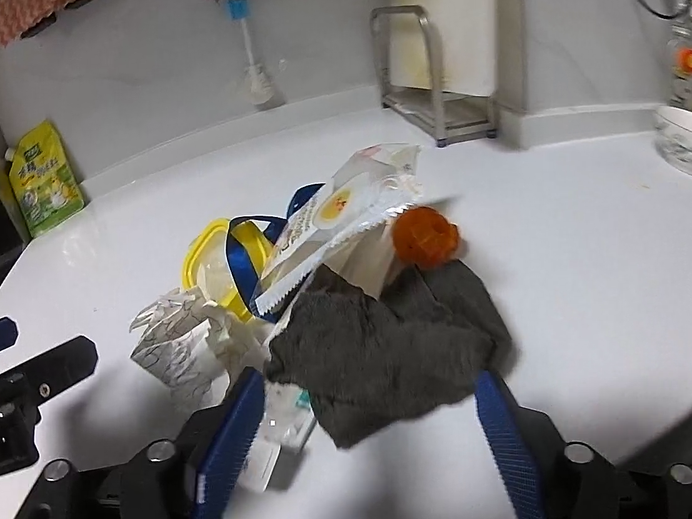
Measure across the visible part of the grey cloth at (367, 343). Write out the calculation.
Real span ≈ 11.7 cm
Edges: (274, 383), (489, 293)
Span in the image = √((489 − 274)² + (383 − 293)²) = 233 px
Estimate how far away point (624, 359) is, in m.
0.18
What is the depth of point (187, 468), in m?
0.07
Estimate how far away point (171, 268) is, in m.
0.32
